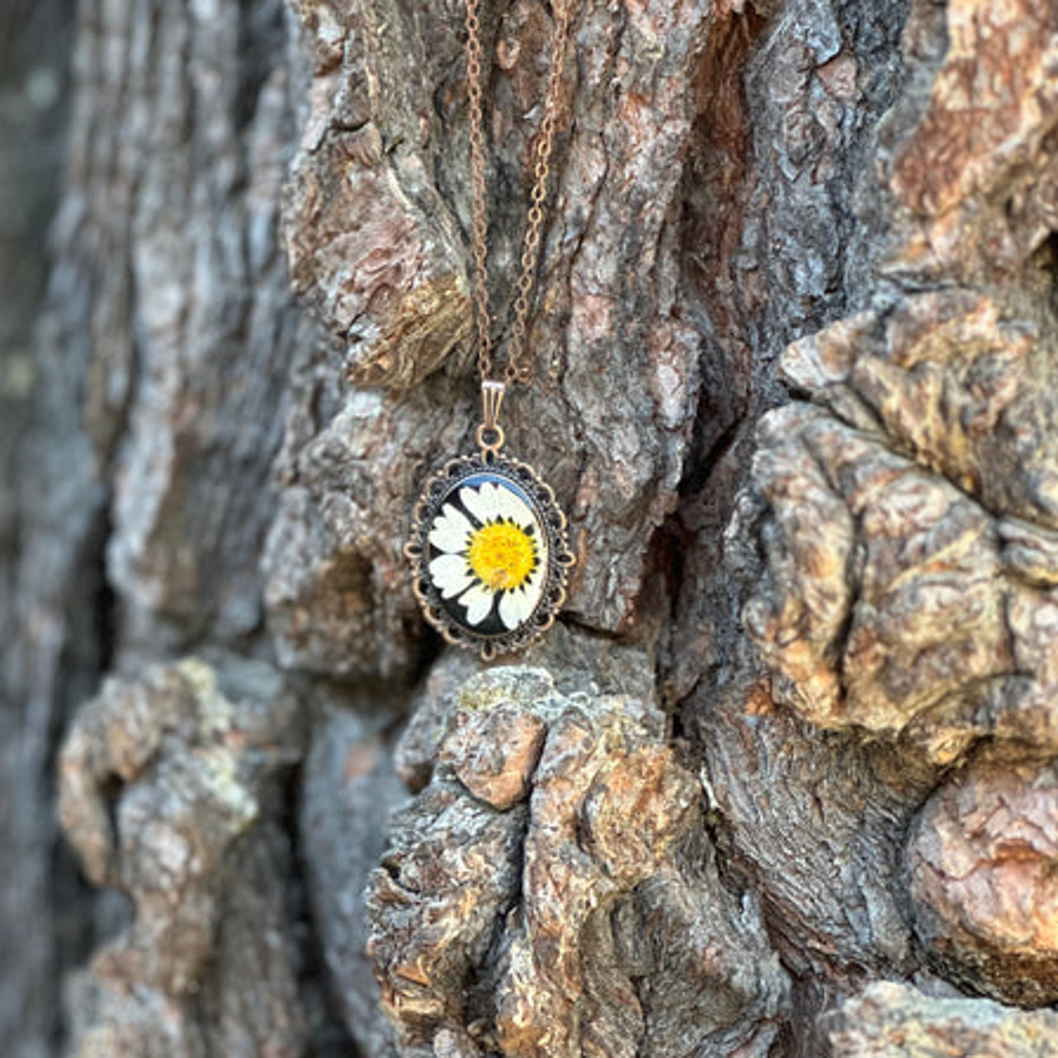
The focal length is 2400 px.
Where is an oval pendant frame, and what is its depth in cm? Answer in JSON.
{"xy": [549, 532], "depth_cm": 39.2}
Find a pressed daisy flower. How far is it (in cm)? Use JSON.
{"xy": [490, 553], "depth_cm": 39.3}
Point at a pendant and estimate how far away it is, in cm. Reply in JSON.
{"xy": [490, 546], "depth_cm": 39.3}
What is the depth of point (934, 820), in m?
0.366
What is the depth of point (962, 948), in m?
0.363
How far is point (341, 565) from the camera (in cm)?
41.4
